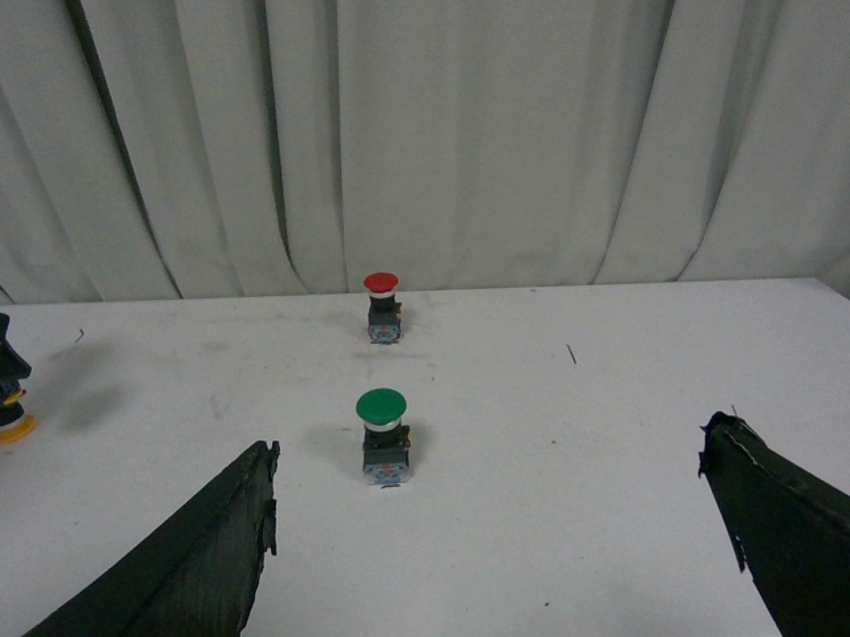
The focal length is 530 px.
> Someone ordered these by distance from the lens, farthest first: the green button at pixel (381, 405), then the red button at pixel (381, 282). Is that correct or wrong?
Wrong
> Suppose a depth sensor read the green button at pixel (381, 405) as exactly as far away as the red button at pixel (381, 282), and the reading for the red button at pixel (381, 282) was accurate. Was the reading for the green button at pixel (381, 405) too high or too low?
Too high
